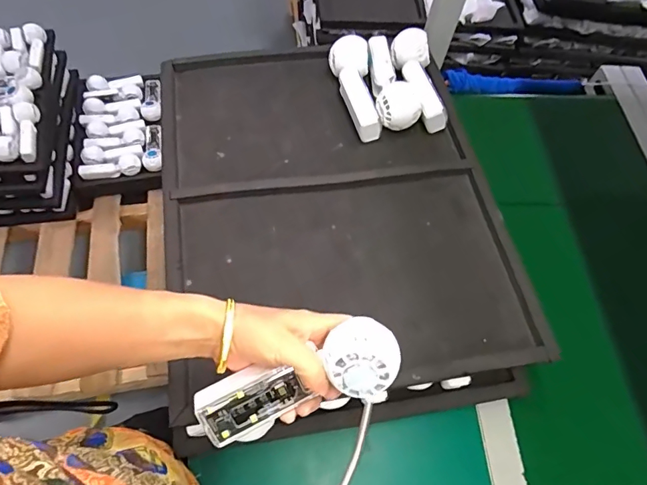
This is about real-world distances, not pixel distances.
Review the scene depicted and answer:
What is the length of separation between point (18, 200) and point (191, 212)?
3.433 feet

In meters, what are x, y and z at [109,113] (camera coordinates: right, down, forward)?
(-0.700, -0.424, 1.464)

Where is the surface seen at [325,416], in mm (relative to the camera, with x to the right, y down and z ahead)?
(2, 205, 525)

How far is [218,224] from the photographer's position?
1.822ft

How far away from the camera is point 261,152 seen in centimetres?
62.0

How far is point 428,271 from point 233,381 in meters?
0.282

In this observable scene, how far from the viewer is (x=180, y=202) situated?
56.1 centimetres

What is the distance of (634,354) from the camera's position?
1256mm

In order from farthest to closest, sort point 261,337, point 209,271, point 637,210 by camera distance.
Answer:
1. point 637,210
2. point 209,271
3. point 261,337

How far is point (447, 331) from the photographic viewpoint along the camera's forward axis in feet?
1.667

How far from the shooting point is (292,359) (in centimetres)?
34.8

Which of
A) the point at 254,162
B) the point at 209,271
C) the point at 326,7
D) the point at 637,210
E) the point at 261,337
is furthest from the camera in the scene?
the point at 326,7

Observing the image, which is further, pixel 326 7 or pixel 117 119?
pixel 326 7

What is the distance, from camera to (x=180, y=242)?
0.536 m

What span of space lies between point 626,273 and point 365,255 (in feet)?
3.566

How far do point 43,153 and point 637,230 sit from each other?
1.684 meters

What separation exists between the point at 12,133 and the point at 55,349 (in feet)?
3.885

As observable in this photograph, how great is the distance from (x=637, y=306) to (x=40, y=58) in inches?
76.35

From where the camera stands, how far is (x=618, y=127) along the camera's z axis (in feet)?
2.990

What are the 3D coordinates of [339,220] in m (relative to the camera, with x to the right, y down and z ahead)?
(0.020, -0.029, 0.577)

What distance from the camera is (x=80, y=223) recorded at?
143.4 centimetres

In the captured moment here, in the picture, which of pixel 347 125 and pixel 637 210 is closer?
pixel 347 125

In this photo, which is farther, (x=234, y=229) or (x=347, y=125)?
(x=347, y=125)
